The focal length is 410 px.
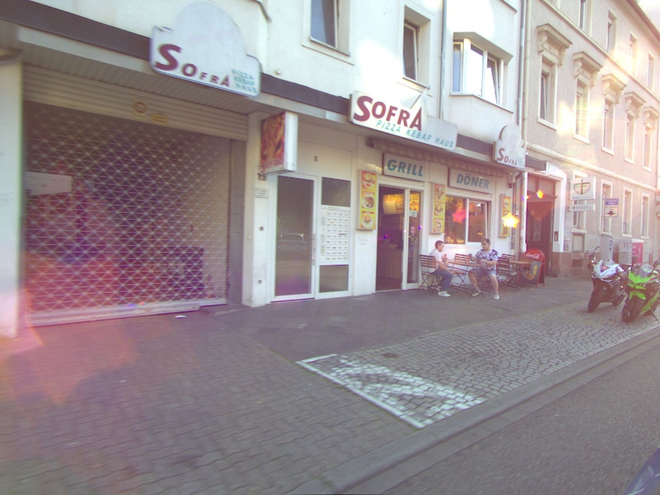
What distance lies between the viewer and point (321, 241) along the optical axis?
8.12 m

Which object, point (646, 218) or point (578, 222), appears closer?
point (578, 222)

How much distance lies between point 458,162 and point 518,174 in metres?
3.15

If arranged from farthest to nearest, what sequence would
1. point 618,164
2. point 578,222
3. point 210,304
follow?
point 618,164
point 578,222
point 210,304

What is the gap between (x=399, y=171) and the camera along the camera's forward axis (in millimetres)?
9266

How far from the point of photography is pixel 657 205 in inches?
857

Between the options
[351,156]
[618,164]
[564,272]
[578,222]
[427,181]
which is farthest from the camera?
[618,164]

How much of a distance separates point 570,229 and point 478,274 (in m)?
7.45

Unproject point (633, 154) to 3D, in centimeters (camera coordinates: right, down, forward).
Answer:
(1484, -436, 1951)

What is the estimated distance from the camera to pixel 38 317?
227 inches

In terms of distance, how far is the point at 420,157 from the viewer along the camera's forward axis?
32.3 ft

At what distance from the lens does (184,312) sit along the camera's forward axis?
690 centimetres

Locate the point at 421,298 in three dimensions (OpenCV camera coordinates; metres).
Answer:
(1.95, 1.04, 8.66)

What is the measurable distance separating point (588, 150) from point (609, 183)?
117 inches

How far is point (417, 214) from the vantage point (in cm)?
1003

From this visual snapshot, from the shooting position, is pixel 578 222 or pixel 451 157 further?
pixel 578 222

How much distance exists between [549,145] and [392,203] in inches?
220

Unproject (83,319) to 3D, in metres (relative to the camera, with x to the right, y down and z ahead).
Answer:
(-3.57, 1.00, 6.07)

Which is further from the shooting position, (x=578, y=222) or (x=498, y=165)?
(x=578, y=222)

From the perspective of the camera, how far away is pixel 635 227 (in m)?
19.6

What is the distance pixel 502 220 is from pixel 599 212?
770 centimetres

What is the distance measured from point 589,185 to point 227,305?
13647 millimetres

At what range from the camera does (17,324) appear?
5225 mm
